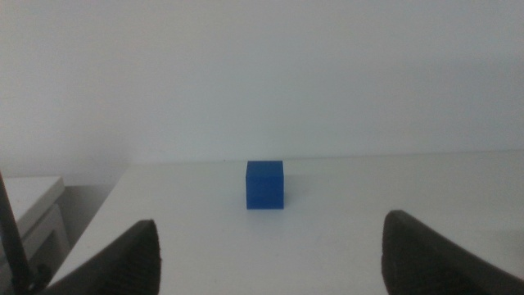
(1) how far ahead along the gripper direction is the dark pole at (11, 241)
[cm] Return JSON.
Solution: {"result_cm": 24.3}
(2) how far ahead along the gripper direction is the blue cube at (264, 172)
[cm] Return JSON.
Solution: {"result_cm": 34.8}
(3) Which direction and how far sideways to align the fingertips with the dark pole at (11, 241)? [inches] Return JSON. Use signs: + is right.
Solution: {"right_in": -10.9}
